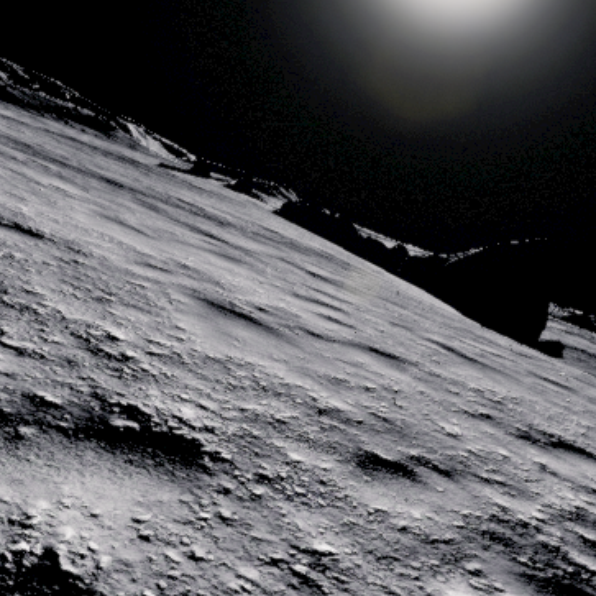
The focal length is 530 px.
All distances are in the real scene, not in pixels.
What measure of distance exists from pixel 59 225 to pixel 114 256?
1091 millimetres

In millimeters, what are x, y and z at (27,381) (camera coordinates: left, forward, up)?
(1237, 2484, -403)

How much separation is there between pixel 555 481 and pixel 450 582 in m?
2.12

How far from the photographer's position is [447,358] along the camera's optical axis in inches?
279

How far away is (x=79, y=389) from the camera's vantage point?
2575mm

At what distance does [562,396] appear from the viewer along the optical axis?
7.35m

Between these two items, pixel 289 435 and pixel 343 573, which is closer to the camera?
pixel 343 573

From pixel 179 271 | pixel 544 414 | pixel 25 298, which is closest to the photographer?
pixel 25 298

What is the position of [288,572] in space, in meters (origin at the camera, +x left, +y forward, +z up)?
(0.03, 1.72, -0.96)

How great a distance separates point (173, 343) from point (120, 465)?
174cm

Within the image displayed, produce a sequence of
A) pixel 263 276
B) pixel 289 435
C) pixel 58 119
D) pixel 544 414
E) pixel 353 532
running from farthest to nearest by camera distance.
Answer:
pixel 58 119 > pixel 263 276 > pixel 544 414 > pixel 289 435 > pixel 353 532

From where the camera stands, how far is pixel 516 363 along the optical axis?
911 cm

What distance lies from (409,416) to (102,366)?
2.29 metres

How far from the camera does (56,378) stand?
2616mm

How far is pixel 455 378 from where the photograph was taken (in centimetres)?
600

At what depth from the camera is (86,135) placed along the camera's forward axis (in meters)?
38.7

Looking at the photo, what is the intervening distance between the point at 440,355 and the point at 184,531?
5905 mm

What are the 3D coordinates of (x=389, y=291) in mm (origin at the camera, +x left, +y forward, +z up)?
(-2604, 14689, 102)

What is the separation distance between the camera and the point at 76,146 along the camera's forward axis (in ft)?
86.6

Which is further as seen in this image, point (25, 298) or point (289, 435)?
point (25, 298)

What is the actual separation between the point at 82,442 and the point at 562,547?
2483 millimetres

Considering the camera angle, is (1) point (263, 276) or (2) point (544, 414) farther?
(1) point (263, 276)

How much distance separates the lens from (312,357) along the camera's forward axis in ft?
15.6
